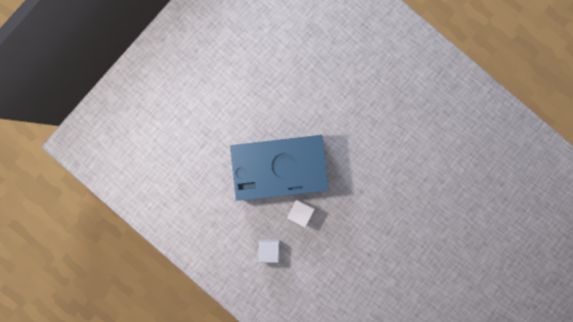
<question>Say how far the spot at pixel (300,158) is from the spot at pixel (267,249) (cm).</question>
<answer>About 19.5 cm</answer>
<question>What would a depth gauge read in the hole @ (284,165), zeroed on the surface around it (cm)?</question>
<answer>About 0.7 cm</answer>
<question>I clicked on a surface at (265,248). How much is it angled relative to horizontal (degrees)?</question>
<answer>About 0°</answer>
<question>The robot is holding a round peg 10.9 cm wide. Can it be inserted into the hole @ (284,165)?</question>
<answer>No</answer>
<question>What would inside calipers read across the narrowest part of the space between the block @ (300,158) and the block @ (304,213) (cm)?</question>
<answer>About 1.3 cm</answer>
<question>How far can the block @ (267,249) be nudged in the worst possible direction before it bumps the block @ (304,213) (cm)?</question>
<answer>About 5.1 cm</answer>
